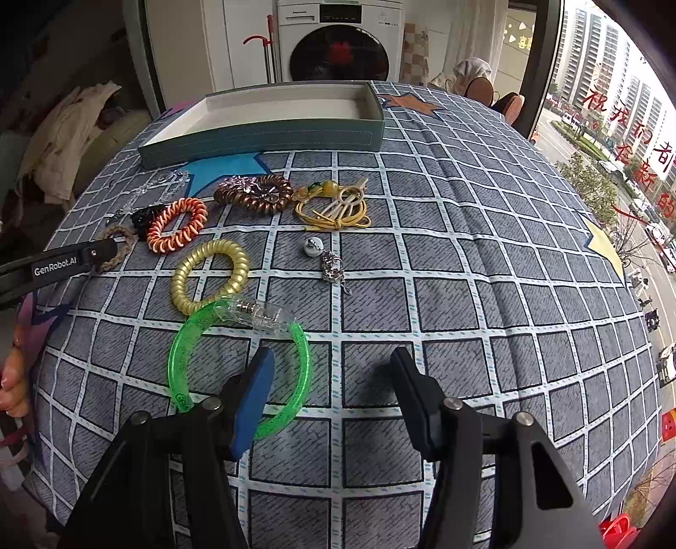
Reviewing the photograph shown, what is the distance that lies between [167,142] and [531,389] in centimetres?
39.5

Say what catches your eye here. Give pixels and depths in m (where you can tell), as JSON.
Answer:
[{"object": "small silver ball charm", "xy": [314, 247], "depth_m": 0.160}, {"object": "green bangle", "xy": [237, 363]}]

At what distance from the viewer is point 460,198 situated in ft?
0.660

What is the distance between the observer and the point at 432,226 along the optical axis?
0.597 feet

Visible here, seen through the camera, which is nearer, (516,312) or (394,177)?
(516,312)

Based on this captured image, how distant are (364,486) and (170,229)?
0.222 m

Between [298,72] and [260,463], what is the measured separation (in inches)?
57.63

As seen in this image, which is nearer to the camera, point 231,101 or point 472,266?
point 472,266

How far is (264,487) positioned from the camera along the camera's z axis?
0.091 m

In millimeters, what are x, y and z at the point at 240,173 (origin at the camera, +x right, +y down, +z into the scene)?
(-86, -110, 221)

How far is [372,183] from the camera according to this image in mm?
209

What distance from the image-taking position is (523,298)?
0.475 feet

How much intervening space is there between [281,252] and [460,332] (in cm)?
12.0

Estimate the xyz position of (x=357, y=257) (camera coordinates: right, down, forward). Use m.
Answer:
(0.017, -0.019, 0.162)

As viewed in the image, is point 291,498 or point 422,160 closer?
point 291,498

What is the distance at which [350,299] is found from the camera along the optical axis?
14.7 centimetres

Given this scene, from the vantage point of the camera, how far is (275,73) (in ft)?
2.747

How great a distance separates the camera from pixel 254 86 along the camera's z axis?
0.334 metres
